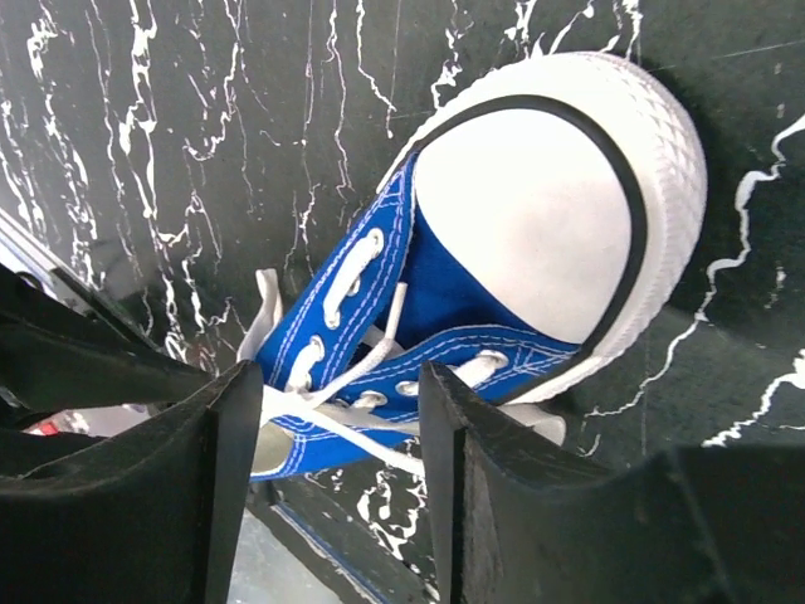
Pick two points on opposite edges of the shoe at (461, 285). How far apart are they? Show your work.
Real size ≈ 8.4 cm
Opposite edges: (377, 192), (557, 392)
Apparent size = sqrt((557 - 377)^2 + (392 - 192)^2) = 269 px
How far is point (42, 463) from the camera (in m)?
0.165
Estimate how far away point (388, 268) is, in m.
0.164
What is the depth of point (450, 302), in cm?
15.8
